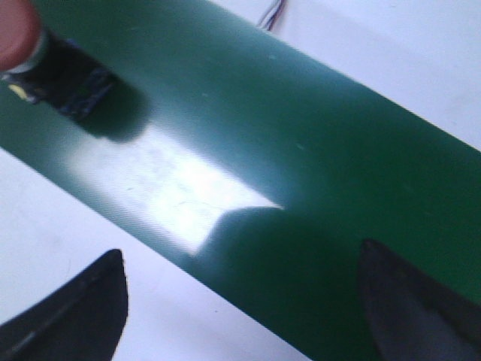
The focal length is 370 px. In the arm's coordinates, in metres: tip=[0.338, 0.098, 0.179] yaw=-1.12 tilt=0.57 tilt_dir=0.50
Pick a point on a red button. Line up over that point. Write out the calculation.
Red button: at (20, 26)
Going straight down, the gripper lands at: (249, 263)
Offset right in the image: about -0.082 m
Offset up in the image: about 0.093 m
Image right, in the arm's axes = (cos(yaw), sin(yaw)) = (cos(-1.12), sin(-1.12)) = (0.436, -0.900)
Image up, in the arm's axes = (-sin(yaw), cos(yaw)) = (0.900, 0.436)
Move = offset right * image right + offset up * image up = -0.082 * (0.436, -0.900) + 0.093 * (0.900, 0.436) = (0.048, 0.114) m
New position = tip + move = (0.338, 0.098) + (0.048, 0.114) = (0.386, 0.212) m
Length of the move = sqrt(0.048^2 + 0.114^2) = 0.124 m
Lined up already (within 0.02 m)? 0.124 >= 0.02, so no
